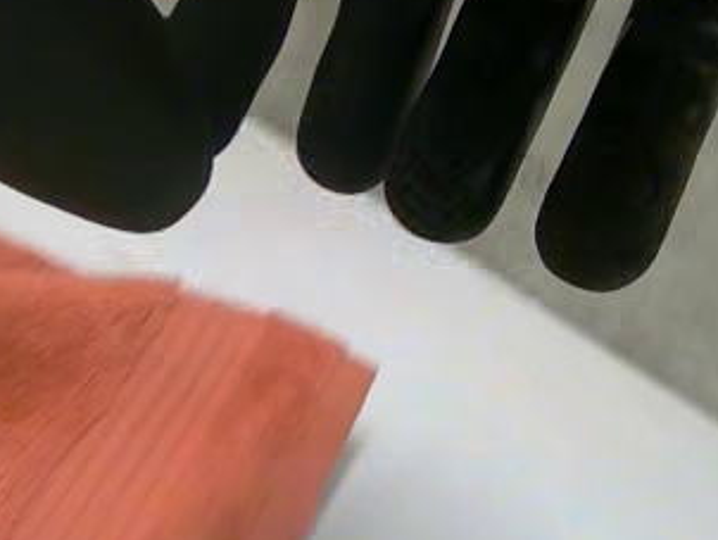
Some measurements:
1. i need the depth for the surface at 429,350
About 50.7 centimeters
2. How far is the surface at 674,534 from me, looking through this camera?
About 46.7 centimeters
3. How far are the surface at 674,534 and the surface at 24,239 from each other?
About 34.8 centimeters
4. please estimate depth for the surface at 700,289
About 56.3 centimeters
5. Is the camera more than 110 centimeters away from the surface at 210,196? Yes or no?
No
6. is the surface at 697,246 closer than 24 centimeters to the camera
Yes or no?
No
